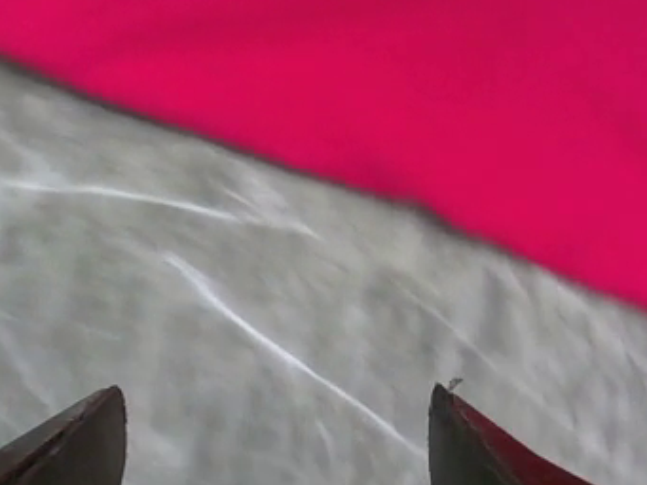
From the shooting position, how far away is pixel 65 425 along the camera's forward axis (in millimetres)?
118

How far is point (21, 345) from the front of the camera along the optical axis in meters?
0.239

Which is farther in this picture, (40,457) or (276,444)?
(276,444)

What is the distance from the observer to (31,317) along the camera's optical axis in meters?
0.239

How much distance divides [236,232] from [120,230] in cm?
3.7

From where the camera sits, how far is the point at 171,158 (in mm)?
241

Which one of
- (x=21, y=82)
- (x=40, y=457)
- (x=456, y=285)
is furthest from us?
(x=456, y=285)

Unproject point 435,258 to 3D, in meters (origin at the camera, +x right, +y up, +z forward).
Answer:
(0.037, -0.006, 0.254)

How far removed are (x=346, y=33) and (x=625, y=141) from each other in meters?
0.099

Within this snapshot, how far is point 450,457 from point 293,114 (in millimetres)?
143

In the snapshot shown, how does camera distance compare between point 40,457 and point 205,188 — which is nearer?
point 40,457

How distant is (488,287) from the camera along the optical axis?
0.843ft

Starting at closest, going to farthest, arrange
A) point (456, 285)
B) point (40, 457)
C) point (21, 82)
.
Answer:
point (40, 457) → point (21, 82) → point (456, 285)

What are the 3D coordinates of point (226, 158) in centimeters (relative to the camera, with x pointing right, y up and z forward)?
(-3.1, 2.7, 24.3)

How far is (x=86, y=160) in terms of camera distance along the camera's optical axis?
0.238 meters

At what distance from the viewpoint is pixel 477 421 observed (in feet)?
0.399

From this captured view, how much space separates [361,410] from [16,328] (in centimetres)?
11.8

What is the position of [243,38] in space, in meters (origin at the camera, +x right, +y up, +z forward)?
(-0.025, 0.063, 0.237)

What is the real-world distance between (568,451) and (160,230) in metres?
0.163

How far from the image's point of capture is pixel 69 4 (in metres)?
0.231

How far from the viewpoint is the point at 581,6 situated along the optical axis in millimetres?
249

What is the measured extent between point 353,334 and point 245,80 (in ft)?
0.294
